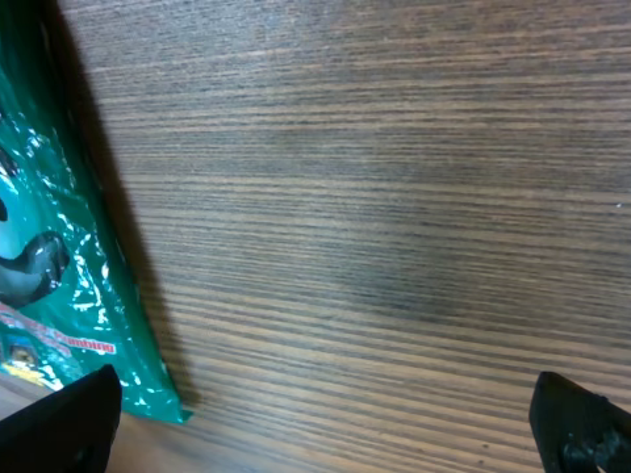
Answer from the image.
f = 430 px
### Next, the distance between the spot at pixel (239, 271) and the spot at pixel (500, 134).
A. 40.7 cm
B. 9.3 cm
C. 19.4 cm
B.

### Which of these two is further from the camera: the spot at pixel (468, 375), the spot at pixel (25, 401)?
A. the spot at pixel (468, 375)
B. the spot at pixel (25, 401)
B.

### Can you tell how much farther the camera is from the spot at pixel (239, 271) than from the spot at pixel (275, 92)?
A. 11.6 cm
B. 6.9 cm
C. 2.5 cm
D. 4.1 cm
D.

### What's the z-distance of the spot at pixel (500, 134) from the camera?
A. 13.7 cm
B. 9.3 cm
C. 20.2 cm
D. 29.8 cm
B.

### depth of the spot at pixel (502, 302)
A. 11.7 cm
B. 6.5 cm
A.

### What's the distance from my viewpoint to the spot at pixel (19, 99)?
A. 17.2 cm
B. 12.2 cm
B.

